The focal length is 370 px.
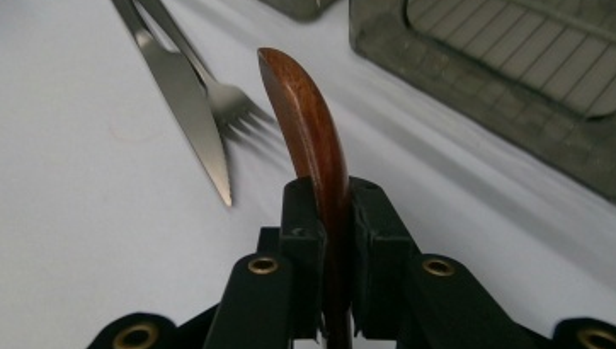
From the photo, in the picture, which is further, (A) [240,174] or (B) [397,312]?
(A) [240,174]

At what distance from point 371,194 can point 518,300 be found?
0.276ft

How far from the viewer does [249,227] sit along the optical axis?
15.6 centimetres

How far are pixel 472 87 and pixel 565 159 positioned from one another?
1.74 inches

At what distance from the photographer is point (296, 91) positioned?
0.290ft

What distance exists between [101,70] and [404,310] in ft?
0.716

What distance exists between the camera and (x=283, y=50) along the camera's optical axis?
20.3 cm

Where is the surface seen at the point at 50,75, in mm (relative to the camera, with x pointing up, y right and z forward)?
(60, -156, 217)

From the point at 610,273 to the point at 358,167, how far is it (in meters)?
0.097

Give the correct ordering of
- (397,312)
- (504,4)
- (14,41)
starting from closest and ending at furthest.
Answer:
(397,312) < (504,4) < (14,41)

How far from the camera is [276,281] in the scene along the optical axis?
0.203 ft

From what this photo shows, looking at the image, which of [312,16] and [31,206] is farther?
[312,16]

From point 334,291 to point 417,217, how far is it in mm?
79

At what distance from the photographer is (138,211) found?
0.543 feet

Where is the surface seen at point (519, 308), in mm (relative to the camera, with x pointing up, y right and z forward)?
(-47, 74, 131)

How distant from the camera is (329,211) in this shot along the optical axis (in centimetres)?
8.2

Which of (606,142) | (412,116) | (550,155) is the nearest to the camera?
(606,142)

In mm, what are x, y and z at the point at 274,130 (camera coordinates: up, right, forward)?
(21, -16, 179)

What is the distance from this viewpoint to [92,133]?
0.191 m

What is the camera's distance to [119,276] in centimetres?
15.2

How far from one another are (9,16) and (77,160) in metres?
0.155

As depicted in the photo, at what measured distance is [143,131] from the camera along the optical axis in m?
0.187
